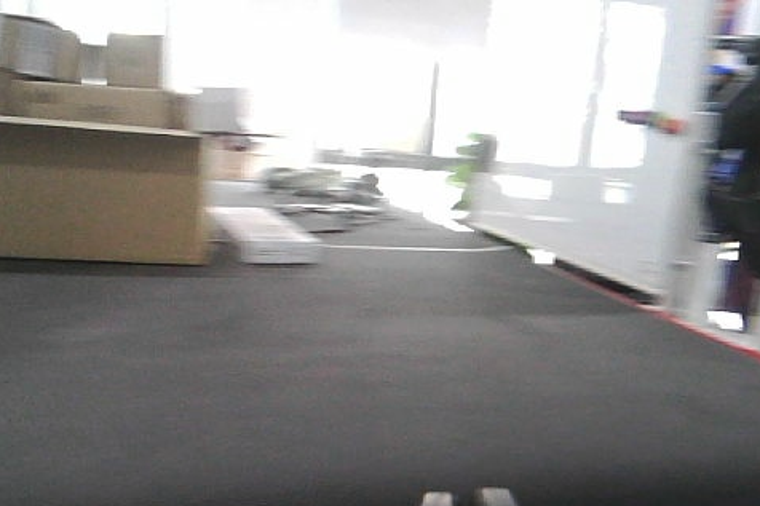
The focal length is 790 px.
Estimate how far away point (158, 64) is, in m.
1.445
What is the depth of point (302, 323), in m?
1.124
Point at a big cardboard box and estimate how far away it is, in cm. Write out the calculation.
Pixel: (63, 190)
Opposite edges: (86, 258), (91, 126)
Size in pixels = sqrt((91 - 86)^2 + (258 - 126)^2) = 132 px
Actual size: about 23.5 cm
Depth = focal length * actual size / size in pixels = 790 * 23.5 / 132 = 140.6 cm
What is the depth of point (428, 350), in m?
1.036
